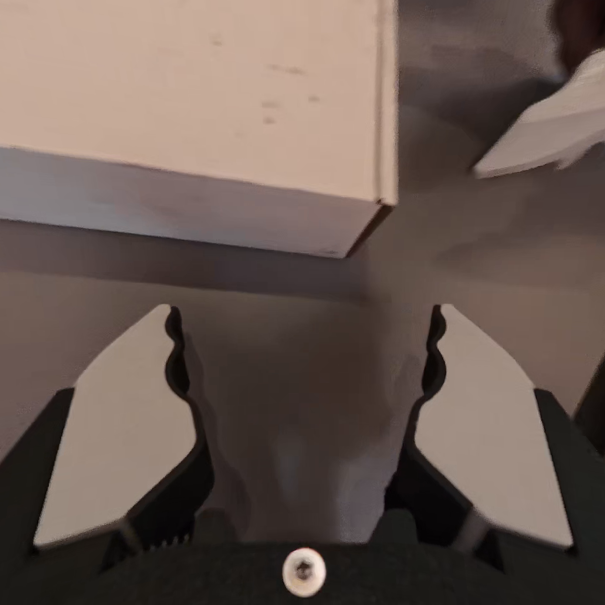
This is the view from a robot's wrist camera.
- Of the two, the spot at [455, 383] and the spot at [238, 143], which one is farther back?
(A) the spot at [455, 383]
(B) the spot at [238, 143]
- B
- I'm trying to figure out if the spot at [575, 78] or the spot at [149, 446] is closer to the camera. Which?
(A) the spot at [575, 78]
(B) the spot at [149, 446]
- B
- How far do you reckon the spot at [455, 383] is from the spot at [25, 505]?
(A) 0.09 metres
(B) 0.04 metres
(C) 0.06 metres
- A
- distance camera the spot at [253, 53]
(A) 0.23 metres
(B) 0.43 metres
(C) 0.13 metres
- C
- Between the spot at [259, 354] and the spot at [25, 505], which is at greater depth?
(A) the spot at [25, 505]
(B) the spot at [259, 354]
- B
